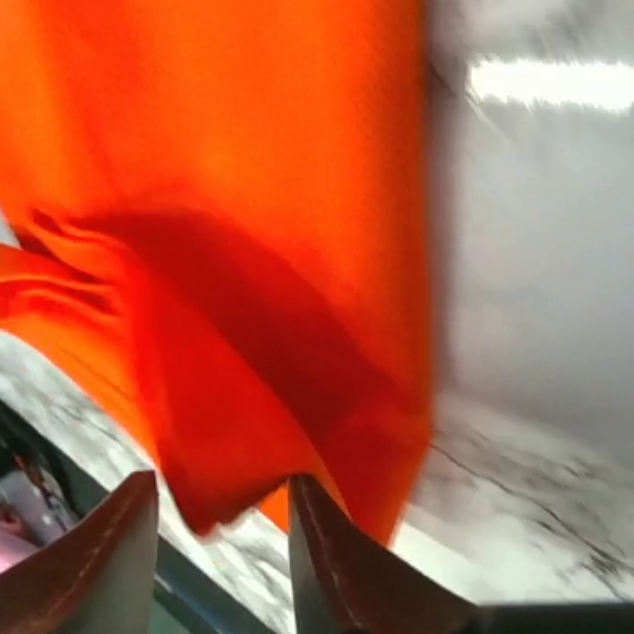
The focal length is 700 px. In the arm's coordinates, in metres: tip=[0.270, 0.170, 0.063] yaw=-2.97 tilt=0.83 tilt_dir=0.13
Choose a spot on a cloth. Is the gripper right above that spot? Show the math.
Cloth: at (196, 140)
Going straight down, the gripper lands at: (222, 487)
Gap right in the picture ≈ -0.051 m
Gap up in the picture ≈ 0.045 m
Picture right, in the arm's axes = (cos(yaw), sin(yaw)) = (cos(-2.97), sin(-2.97)) = (-0.985, -0.171)
Picture up, in the arm's axes = (-sin(yaw), cos(yaw)) = (0.171, -0.985)
Move = gap right × picture right + gap up × picture up = -0.051 × (-0.985, -0.171) + 0.045 × (0.171, -0.985) = (0.058, -0.036) m
Goal = tip + move = (0.270, 0.170) + (0.058, -0.036) = (0.328, 0.134) m
Distance to move = √(0.058² + (-0.036)²) = 0.068 m
Lined up (within 0.02 m)? 0.068 ≥ 0.02, so no
